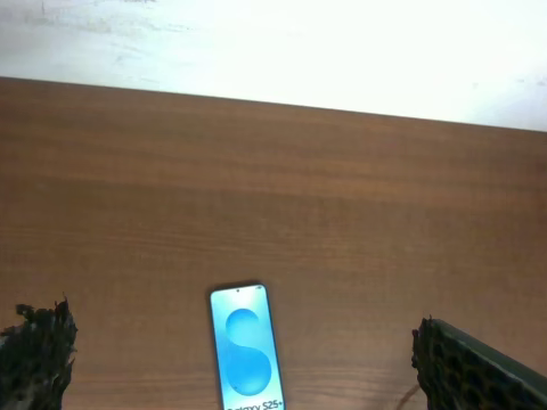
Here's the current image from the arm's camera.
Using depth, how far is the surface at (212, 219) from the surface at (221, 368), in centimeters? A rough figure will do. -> 19 cm
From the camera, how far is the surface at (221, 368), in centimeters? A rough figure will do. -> 45 cm
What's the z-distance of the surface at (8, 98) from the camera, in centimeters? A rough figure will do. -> 50 cm
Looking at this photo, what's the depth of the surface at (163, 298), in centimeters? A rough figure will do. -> 46 cm
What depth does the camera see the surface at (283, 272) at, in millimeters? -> 501 mm
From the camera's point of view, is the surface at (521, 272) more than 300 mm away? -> yes
